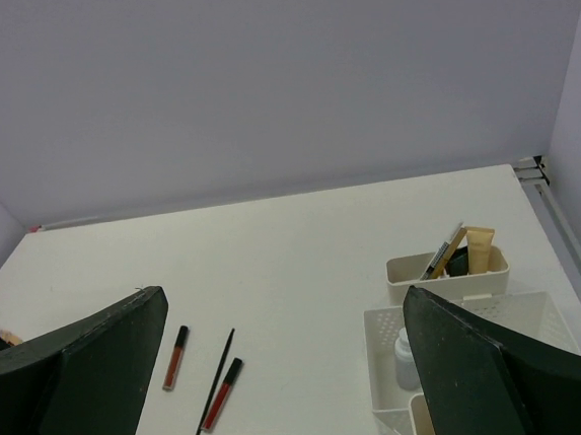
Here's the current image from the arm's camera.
Query: How far in front of the end effector tip, along its axis, is the beige tube seen at (x=480, y=248)?
(1) 19.1 centimetres
(2) 62.1 centimetres
(3) 10.6 centimetres
(4) 34.4 centimetres
Result: 1
Query: How far in front of the end effector tip, along its axis, is the small bin seen at (x=408, y=271)?
(1) 10.3 centimetres
(2) 20.1 centimetres
Result: 2
Query: How far in front of the end effector tip, along its axis, is the tray seen at (x=379, y=335)?
(1) 15.4 centimetres
(2) 151.5 centimetres
(3) 33.0 centimetres
(4) 70.7 centimetres
Result: 1
Query: Align with the beige tube seen at (x=480, y=248): left or right?
(1) left
(2) right
Result: 2
